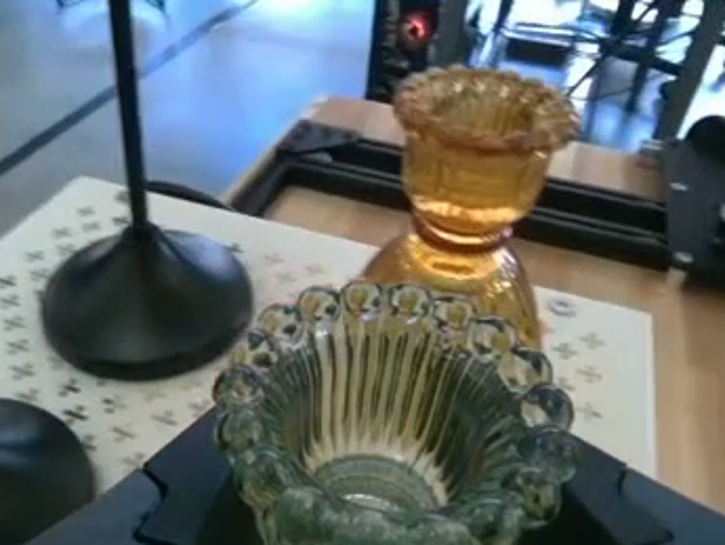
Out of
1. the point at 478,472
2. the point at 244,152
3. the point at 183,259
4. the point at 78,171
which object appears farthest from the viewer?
the point at 244,152

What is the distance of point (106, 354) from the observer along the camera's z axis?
20.0 cm

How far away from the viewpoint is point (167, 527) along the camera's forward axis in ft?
0.20

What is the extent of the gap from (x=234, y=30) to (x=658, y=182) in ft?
10.40

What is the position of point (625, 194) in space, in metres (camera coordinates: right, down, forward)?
(0.222, -0.065, 0.602)

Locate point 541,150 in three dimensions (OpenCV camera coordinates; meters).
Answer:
(0.037, -0.026, 0.149)

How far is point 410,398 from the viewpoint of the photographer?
0.305ft

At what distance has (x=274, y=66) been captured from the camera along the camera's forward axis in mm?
3116

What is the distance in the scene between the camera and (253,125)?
2.64 meters

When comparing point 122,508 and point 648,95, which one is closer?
point 122,508

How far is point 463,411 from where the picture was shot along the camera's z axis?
8.9cm

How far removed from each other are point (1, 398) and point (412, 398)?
139 millimetres

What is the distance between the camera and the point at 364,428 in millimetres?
96

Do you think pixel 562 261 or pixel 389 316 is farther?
pixel 562 261

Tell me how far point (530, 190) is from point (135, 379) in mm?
126

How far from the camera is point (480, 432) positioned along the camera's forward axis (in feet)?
0.29

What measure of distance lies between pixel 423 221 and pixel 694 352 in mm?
386

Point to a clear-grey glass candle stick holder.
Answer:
(394, 442)
